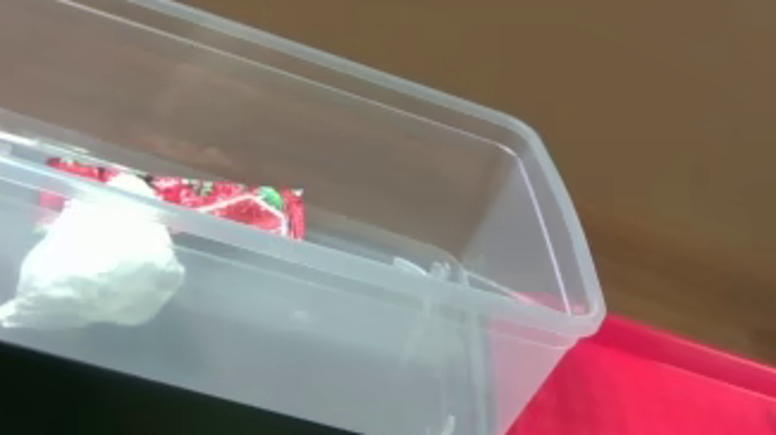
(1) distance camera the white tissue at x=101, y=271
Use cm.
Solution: 25.6 centimeters
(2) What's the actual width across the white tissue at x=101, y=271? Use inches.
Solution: 2.1 inches
